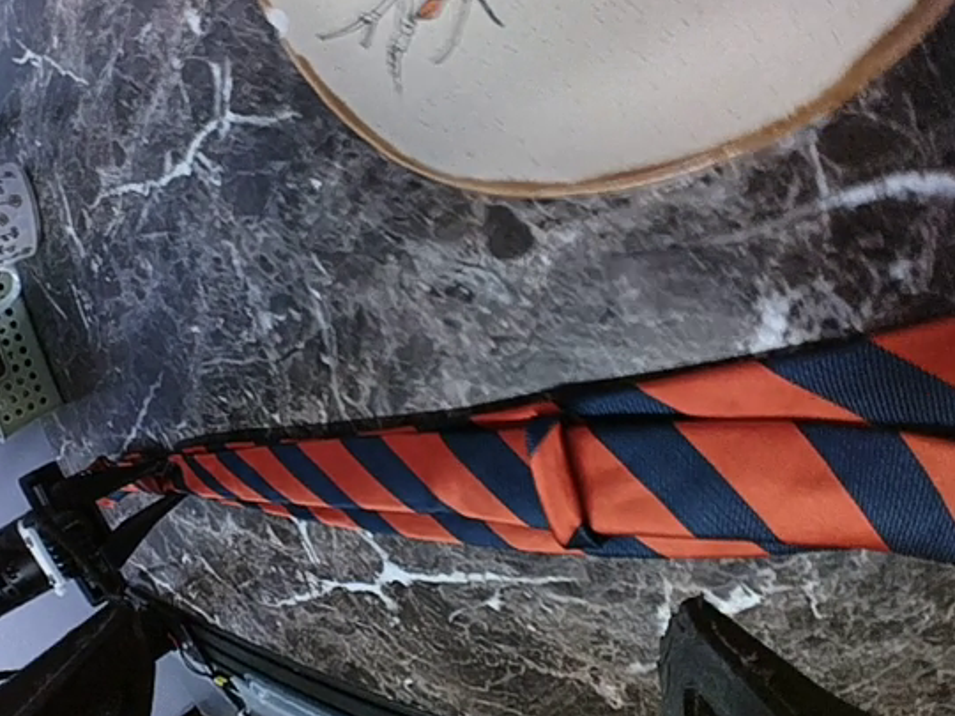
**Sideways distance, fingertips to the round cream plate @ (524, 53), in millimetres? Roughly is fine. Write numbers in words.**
Right twenty-eight millimetres

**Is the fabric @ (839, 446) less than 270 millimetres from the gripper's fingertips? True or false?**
True

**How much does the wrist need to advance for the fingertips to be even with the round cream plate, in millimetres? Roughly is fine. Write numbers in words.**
Eighty-eight millimetres

